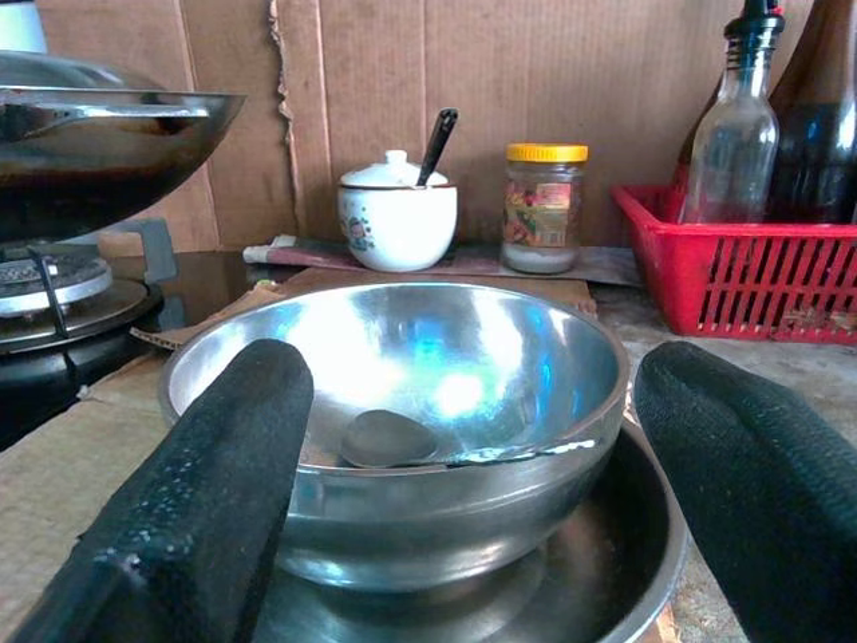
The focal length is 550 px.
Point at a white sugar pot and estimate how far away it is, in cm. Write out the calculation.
Location: (397, 224)
Edges: (397, 150), (397, 271)
Span in pixels = 271 - 150 = 121 px
True span ≈ 11.8 cm
Depth = focal length * true span / span in pixels = 550 * 11.8 / 121 = 53.6 cm
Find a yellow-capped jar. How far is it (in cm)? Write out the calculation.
Location: (542, 170)
Edges: (540, 273), (547, 143)
Span in pixels = sqrt((547 - 540)^2 + (273 - 143)^2) = 130 px
True span ≈ 11.5 cm
Depth = focal length * true span / span in pixels = 550 * 11.5 / 130 = 48.7 cm
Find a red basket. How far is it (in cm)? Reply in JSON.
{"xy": [739, 281], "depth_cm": 35.5}
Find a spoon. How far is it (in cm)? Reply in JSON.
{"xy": [447, 117], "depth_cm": 41.6}
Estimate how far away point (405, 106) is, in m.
0.574
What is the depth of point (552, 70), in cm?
53.1
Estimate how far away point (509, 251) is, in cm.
52.2
